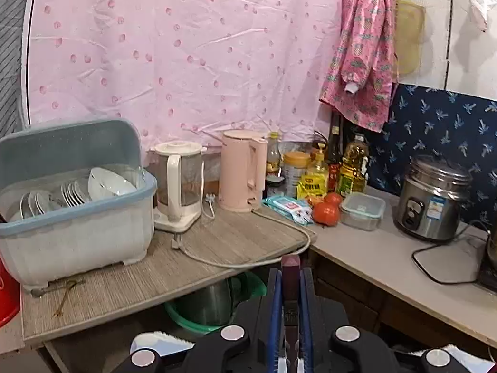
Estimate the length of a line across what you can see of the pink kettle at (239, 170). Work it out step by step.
Actual size ≈ 14.6 cm
Endpoints: (220, 169), (265, 172)
Apparent size = sqrt((265 - 220)^2 + (172 - 169)^2) = 45 px
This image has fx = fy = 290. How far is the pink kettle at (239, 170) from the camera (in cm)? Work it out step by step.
Distance = focal length * actual size / apparent size = 290 * 14.6 / 45 = 94.1 cm
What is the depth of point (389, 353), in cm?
6.1
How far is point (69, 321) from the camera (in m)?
0.402
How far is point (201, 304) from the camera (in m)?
0.823
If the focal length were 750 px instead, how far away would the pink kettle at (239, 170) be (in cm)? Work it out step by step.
Distance = focal length * actual size / apparent size = 750 * 14.6 / 45 = 243.3 cm
